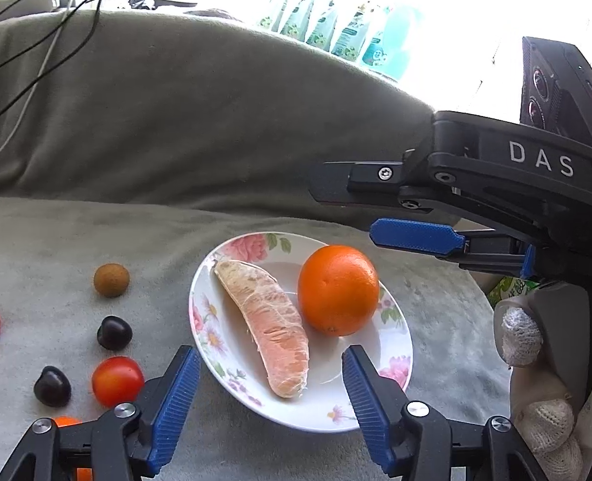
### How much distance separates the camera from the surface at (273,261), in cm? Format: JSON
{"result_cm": 26.3}

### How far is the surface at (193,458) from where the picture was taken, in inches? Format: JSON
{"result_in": 5.1}

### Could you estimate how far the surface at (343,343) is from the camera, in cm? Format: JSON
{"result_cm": 23.4}

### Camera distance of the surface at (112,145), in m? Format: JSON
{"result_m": 0.257}

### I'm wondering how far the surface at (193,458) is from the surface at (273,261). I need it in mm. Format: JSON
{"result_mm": 173}

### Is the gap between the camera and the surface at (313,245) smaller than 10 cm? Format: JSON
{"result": false}

